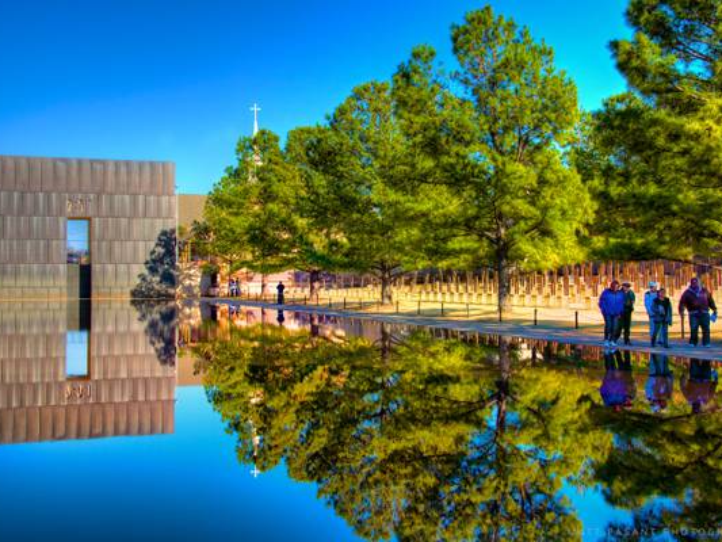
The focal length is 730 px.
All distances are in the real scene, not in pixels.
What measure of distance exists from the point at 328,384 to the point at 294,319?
24589 mm

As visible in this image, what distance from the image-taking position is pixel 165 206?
74505 mm

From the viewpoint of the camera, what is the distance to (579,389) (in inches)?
548

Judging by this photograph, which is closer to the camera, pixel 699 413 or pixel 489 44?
pixel 699 413

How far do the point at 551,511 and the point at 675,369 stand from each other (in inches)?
454

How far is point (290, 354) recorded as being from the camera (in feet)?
67.5

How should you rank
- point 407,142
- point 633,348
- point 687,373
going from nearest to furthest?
point 687,373 → point 633,348 → point 407,142

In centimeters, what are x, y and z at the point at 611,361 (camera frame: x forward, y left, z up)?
(1893, -648, -233)

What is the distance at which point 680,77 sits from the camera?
79.0 ft

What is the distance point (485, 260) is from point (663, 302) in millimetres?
18218

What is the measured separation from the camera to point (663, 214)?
23.6 meters

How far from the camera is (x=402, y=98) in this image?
121 feet

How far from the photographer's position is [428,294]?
6465cm

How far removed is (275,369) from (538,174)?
64.8ft

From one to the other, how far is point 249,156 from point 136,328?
3288cm

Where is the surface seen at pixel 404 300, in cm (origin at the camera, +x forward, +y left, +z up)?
(6167, -365, -245)

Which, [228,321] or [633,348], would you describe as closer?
[633,348]

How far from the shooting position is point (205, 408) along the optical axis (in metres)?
12.7

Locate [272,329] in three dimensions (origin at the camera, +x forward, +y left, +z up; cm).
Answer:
(3060, 367, -246)

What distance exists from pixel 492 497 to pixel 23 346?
20.9 metres

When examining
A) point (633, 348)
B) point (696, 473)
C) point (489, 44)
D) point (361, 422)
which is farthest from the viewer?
point (489, 44)

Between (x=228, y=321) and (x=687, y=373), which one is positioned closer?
(x=687, y=373)

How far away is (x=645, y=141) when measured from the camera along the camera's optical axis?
24.1 metres
